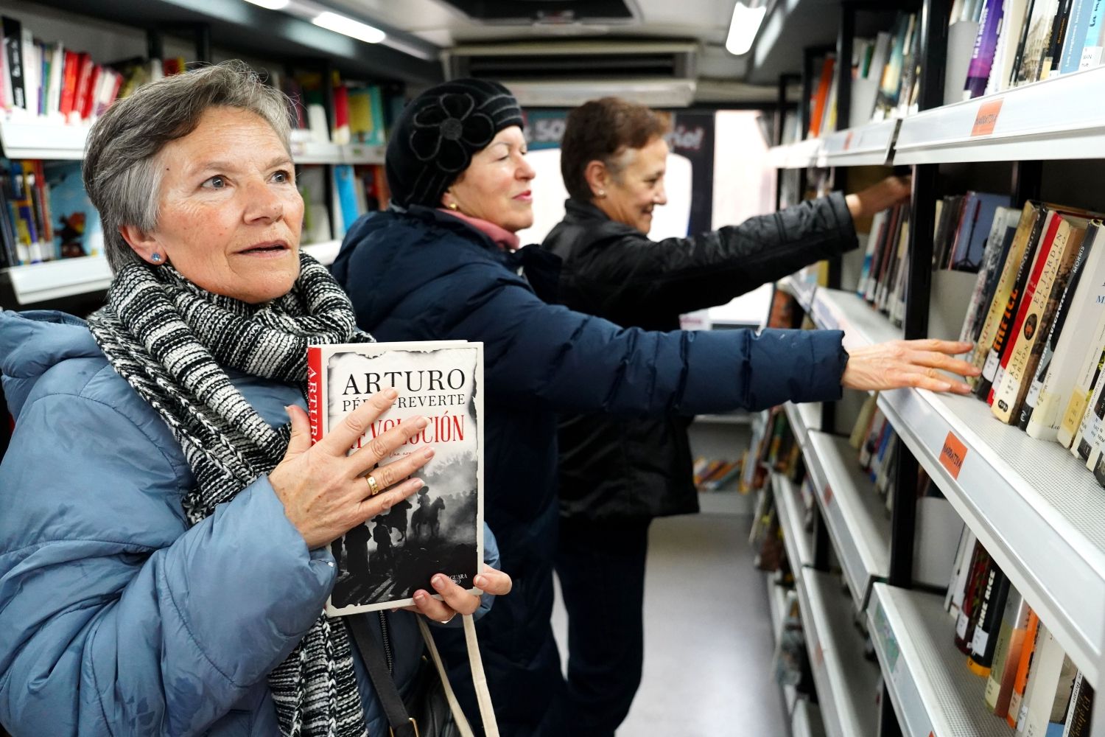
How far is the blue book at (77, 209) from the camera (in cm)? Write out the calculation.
Endpoints: (67, 161), (80, 256)
Physical size ~ 31.3 cm
Size in pixels = sqrt((80 - 67)**2 + (256 - 161)**2) = 96 px
Focal length ~ 880 px
Depth = focal length * physical size / size in pixels = 880 * 31.3 / 96 = 286.9 cm
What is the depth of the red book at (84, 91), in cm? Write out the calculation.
Endpoints: (88, 54), (78, 121)
Physical size ~ 22.1 cm
Size in pixels = sqrt((88 - 78)**2 + (121 - 54)**2) = 68 px
Depth = focal length * physical size / size in pixels = 880 * 22.1 / 68 = 286.0 cm
